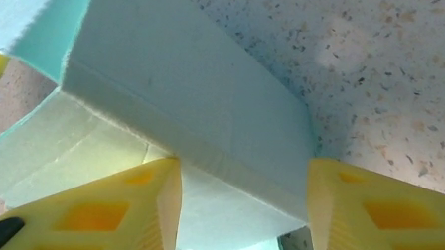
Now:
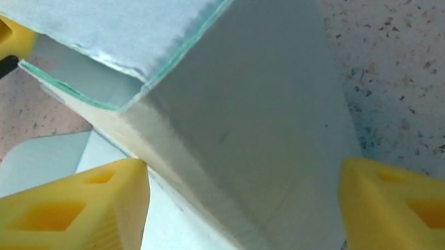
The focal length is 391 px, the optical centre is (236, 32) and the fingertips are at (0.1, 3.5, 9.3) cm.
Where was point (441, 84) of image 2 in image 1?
[355, 28]
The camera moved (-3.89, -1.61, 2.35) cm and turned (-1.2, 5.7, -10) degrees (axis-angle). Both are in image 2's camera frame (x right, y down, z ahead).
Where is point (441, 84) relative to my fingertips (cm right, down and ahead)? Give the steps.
Match in image 1: (355, 28)
Lens distortion: small
Corrected for the turn = (355, 28) rotated by (1.2, -5.7, 10) degrees = (313, 37)
Disparity in x = 313 - 441 = -128 px
Pixels from centre = 313 - 236 = 77 px
Depth = (focal length * move right - pixels from centre * move ahead) / disparity = (391 * (-3.89) - 77 * 2.35) / (-128) = (-1520.99 - 180.95) / (-128) = -1701.94 / (-128) = 13.3 cm
Right of the camera = (x - centre x) * depth / focal length = (441 - 236) * 13.3 / 391 = 7.0 cm
Down from the camera = (y - centre y) * depth / focal length = (84 - 32) * 13.3 / 391 = 1.8 cm
Offset = (right, down, depth) - fingertips = (7.0, 1.8, 13.3) - (0.1, 3.5, 9.3) = (6.9, -1.7, 4.0) cm
Between the fingers? no
